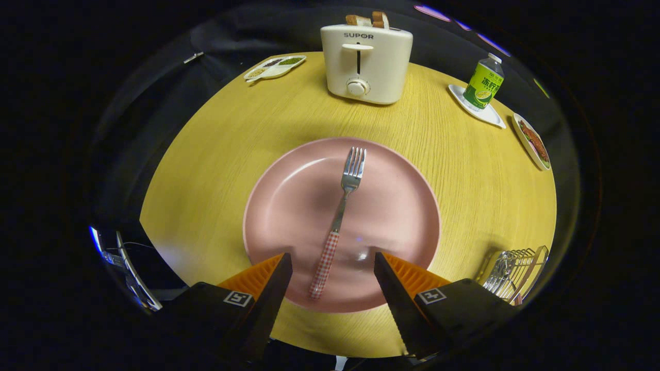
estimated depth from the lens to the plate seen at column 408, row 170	6.9 inches.
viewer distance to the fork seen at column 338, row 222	6.8 inches.
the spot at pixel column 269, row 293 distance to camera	3.2 inches.
